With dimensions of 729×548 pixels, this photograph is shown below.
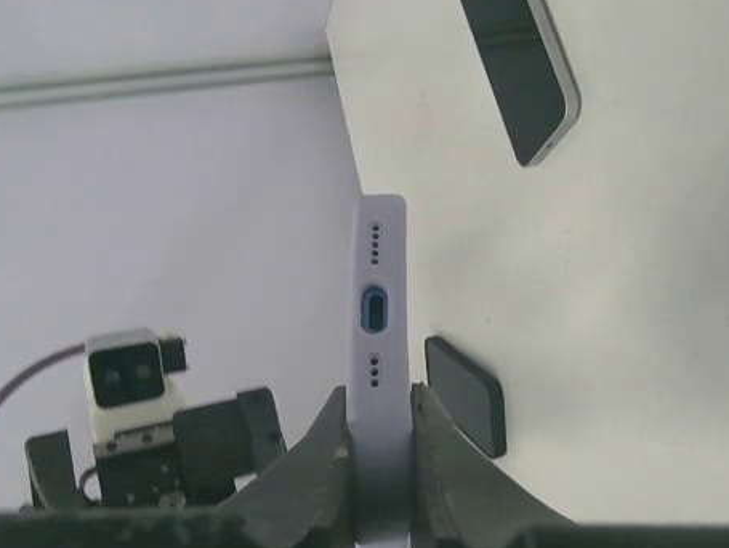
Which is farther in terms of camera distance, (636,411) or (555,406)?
(555,406)

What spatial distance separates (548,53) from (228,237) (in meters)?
0.572

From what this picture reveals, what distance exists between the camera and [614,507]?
0.370 metres

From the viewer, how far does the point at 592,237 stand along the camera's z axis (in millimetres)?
349

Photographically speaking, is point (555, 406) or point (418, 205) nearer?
point (555, 406)

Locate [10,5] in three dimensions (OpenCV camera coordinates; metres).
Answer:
(-0.360, -0.272, 0.670)

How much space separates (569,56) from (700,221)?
0.124 m

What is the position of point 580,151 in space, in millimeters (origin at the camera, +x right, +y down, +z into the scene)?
(120, -67, 346)

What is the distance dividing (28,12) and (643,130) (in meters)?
0.655

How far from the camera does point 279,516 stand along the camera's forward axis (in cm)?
7.2

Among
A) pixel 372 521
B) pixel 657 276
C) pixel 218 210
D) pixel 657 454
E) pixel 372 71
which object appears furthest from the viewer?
pixel 218 210

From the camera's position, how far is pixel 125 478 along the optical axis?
0.366 metres

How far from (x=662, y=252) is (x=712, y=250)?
0.031 m

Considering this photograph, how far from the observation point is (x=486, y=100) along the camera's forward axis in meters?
0.442

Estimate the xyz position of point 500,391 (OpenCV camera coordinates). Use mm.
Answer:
(112, 97, 503)

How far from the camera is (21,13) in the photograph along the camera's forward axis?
0.685 metres

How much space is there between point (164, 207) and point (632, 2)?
661 mm

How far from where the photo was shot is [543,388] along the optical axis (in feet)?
1.422

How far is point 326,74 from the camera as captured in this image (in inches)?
35.64

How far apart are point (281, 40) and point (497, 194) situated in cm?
51.1

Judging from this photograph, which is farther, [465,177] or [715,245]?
[465,177]

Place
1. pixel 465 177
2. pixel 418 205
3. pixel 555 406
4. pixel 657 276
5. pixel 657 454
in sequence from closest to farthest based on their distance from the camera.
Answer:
pixel 657 276 < pixel 657 454 < pixel 555 406 < pixel 465 177 < pixel 418 205

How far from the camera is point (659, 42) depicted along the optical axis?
0.903 ft
